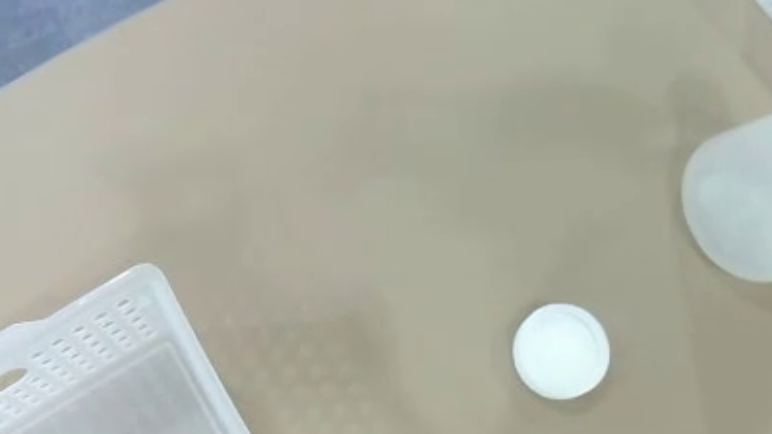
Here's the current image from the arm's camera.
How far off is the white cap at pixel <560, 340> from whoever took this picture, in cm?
38.4

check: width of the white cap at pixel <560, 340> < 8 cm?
yes

